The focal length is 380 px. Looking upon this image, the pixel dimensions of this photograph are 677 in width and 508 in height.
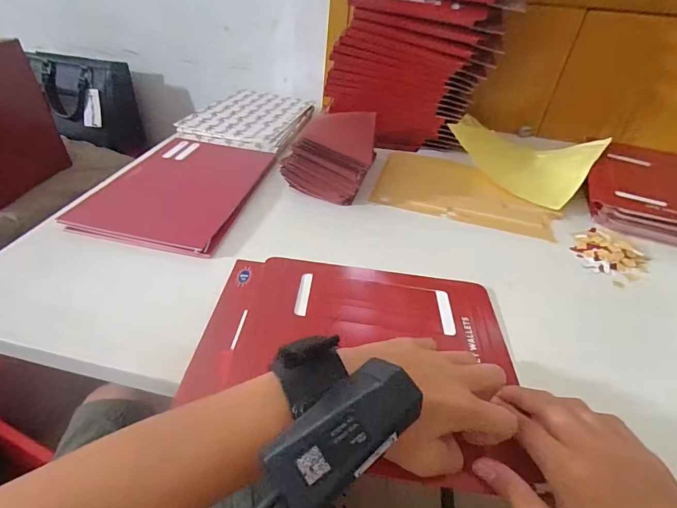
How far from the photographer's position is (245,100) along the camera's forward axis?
0.779m

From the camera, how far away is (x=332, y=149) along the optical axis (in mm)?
484

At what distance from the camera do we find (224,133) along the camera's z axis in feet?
2.071

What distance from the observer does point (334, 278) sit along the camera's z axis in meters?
0.391

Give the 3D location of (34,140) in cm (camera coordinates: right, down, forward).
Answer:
(-56.6, -21.1, 67.3)

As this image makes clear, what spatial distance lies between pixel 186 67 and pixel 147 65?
0.095 m

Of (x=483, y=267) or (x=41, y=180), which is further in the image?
(x=41, y=180)

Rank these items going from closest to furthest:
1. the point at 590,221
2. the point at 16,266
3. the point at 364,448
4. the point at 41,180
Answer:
the point at 364,448 < the point at 16,266 < the point at 590,221 < the point at 41,180

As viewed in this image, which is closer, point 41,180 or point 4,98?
point 4,98

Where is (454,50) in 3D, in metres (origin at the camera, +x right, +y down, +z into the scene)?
(0.178, -0.316, 0.610)

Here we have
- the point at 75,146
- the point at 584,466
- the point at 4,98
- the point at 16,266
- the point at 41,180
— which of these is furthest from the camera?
the point at 75,146

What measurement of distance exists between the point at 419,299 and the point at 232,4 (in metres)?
0.813

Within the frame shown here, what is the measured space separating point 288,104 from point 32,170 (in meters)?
0.506

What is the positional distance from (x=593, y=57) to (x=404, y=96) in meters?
0.390

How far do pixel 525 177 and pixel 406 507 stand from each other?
0.584m

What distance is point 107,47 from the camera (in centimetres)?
93.3

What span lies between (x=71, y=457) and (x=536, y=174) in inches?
25.32

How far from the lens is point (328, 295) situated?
373mm

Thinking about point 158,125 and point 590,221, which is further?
point 158,125

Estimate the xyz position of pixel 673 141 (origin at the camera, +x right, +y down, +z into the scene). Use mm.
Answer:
(669, -227, 824)

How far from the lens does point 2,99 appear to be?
595mm

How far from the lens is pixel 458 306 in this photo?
37.9cm

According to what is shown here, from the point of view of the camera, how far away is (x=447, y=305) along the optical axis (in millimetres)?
380
